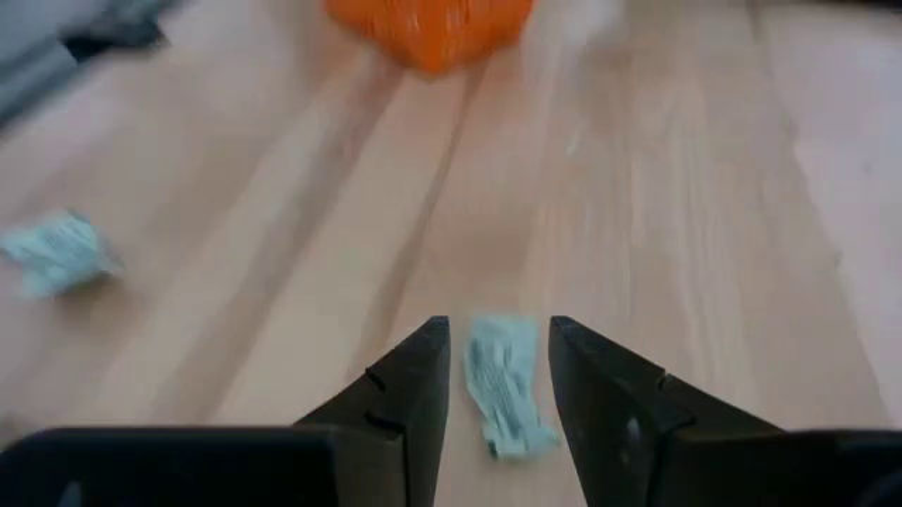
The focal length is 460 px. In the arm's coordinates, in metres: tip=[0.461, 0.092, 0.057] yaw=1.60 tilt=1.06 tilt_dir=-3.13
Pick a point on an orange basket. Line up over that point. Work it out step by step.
Orange basket: at (437, 34)
Spot straight below the gripper: (480, 421)
Gap right in the image ≈ -0.020 m
Gap up in the image ≈ 0.210 m
Image right, in the arm's axes = (cos(yaw), sin(yaw)) = (cos(1.60), sin(1.60)) = (-0.029, 1.000)
Image up, in the arm's axes = (-sin(yaw), cos(yaw)) = (-1.000, -0.029)
Move = gap right · image right + gap up · image up = -0.020 · (-0.029, 1.000) + 0.210 · (-1.000, -0.029) = (-0.209, -0.026) m
Target = tip + move = (0.461, 0.092) + (-0.209, -0.026) = (0.252, 0.066) m
Distance to move = √((-0.209)² + (-0.026)²) = 0.211 m
Lined up to begin with (within 0.02 m)? 0.211 ≥ 0.02, so no
